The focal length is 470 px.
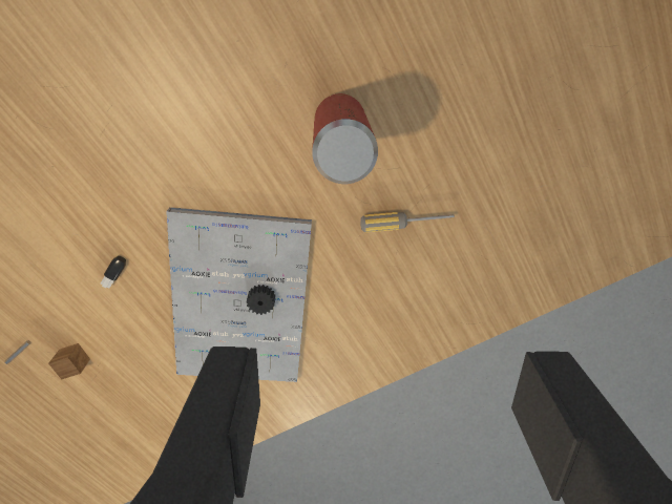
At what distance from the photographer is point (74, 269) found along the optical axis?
0.564m

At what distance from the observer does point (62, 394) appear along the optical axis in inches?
25.74

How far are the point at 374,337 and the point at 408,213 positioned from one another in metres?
0.181

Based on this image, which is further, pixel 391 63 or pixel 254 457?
pixel 254 457

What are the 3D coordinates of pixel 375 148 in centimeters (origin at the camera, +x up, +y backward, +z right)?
(8.2, -37.2, 3.1)

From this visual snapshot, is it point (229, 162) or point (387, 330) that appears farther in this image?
point (387, 330)

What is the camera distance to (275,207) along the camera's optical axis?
21.02 inches

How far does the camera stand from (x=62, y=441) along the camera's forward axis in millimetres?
696

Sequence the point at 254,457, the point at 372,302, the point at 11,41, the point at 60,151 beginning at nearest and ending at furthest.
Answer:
the point at 11,41
the point at 60,151
the point at 372,302
the point at 254,457

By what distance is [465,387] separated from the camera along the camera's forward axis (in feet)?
6.266

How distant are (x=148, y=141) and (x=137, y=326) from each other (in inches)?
9.70

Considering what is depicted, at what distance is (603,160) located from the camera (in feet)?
1.700

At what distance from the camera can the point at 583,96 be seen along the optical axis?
48.6 cm

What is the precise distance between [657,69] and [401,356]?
0.437 metres

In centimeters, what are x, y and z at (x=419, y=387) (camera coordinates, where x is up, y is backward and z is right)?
(-55.4, -190.3, 34.0)

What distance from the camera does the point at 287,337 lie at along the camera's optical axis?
603 mm

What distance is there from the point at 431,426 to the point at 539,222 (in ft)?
5.458
